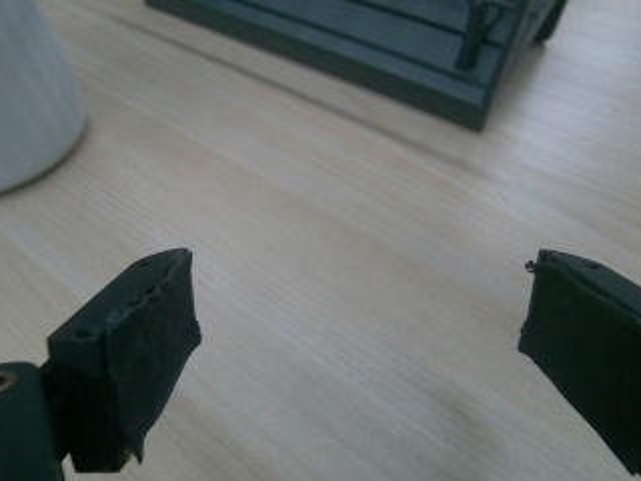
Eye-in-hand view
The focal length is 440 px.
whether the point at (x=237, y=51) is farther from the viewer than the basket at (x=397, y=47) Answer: Yes.
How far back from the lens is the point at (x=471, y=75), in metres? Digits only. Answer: 0.192
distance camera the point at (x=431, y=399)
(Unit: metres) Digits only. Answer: 0.126
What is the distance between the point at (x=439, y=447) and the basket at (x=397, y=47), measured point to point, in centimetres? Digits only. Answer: 17.2
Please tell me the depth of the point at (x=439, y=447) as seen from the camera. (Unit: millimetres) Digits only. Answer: 118
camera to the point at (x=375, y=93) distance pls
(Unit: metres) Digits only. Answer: 0.214
